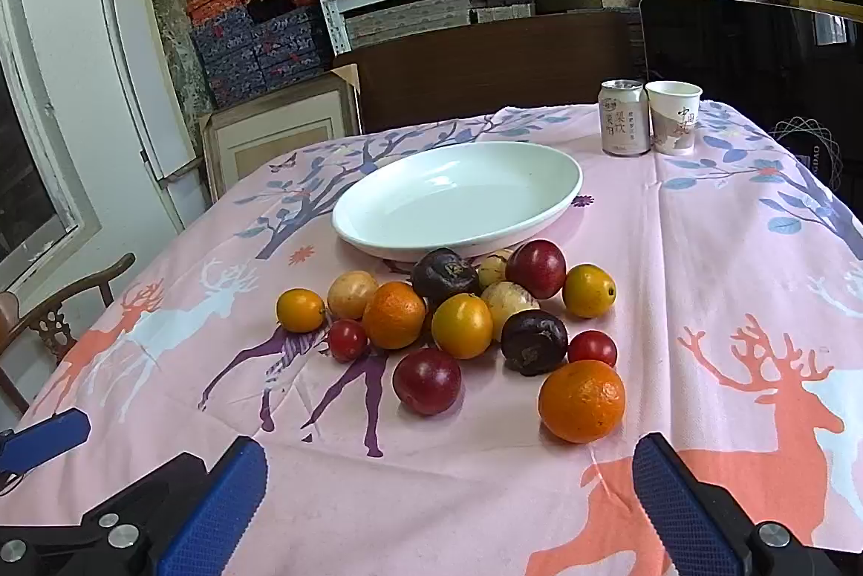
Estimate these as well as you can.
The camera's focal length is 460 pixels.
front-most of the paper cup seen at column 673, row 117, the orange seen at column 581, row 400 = the orange
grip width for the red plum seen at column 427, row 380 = 4.0 cm
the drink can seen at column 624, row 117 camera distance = 49.3 cm
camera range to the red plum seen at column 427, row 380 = 25.6 cm
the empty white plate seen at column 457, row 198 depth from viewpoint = 49.1 cm
